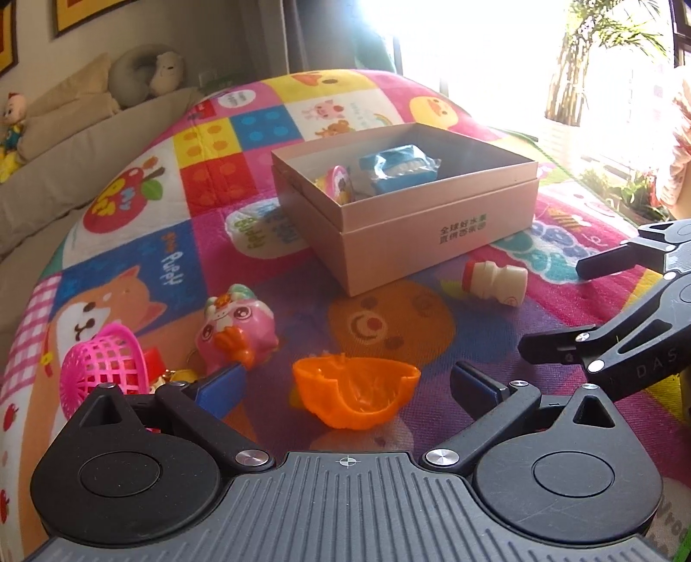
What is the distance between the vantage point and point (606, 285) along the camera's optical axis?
0.651 ft

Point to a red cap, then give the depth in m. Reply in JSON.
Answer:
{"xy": [468, 276], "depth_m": 0.204}

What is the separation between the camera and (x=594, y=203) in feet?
1.13

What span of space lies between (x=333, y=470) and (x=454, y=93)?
3.03m

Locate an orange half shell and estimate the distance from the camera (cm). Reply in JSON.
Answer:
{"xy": [353, 395], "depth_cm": 13.6}

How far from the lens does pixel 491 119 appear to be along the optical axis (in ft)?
7.02

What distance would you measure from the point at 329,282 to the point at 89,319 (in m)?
0.24

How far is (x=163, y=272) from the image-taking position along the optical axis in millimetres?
285

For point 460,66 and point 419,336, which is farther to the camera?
point 460,66

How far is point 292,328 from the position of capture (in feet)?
0.69

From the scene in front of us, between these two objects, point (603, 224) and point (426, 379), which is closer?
point (426, 379)

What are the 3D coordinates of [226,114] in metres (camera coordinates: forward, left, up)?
(0.465, 0.202, 0.289)

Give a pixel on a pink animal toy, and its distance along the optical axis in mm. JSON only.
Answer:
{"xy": [235, 328], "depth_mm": 162}

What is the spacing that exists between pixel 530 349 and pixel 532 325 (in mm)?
35

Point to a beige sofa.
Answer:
(52, 173)

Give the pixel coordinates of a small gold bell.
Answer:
(175, 376)

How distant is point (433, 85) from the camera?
247.5cm

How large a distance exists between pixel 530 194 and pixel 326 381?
242mm

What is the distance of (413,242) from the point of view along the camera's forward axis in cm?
21.9

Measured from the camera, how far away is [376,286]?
228mm

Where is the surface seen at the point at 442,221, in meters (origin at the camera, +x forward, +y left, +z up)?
(0.219, -0.068, 0.046)

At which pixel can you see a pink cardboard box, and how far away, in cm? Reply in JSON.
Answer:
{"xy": [435, 233], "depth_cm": 22.3}

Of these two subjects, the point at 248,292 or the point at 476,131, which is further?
the point at 476,131
